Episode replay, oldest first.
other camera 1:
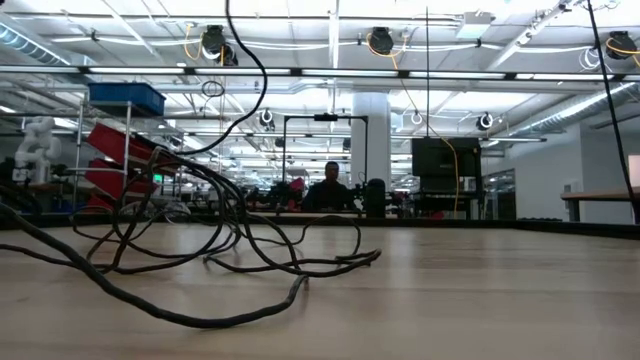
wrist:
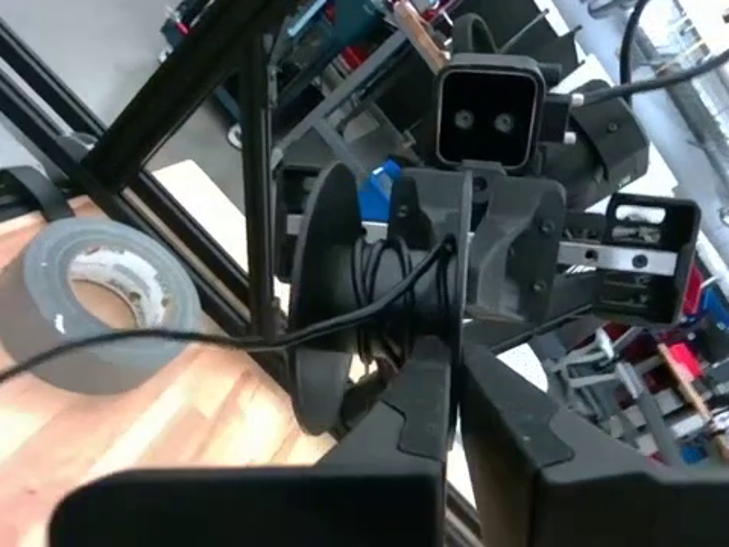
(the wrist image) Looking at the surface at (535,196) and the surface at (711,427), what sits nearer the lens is the surface at (535,196).
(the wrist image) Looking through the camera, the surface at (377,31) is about seven feet away.
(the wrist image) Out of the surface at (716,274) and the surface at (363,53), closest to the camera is the surface at (363,53).
